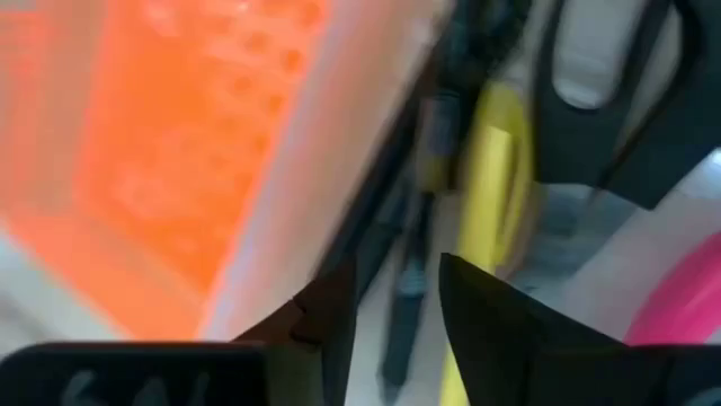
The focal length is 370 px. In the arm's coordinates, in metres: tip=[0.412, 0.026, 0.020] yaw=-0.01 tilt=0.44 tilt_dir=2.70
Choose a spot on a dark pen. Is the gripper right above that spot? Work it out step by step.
Dark pen: pixel (402, 305)
Going straight down, the gripper lands at: (406, 258)
Error right in the picture ≈ -0.002 m
Error up in the picture ≈ -0.017 m
Picture right, in the arm's axes = (cos(yaw), sin(yaw)) = (cos(-0.01), sin(-0.01)) = (1.000, -0.010)
Picture up, in the arm's axes = (-sin(yaw), cos(yaw)) = (0.010, 1.000)
Move = error right × picture right + error up × picture up = -0.002 × (1.000, -0.010) + (-0.017) × (0.010, 1.000) = (-0.002, -0.017) m
New position = tip + move = (0.412, 0.026) + (-0.002, -0.017) = (0.410, 0.009) m
Distance to move = √((-0.002)² + (-0.017)²) = 0.017 m
Lined up (within 0.02 m)? 0.017 < 0.02, so yes
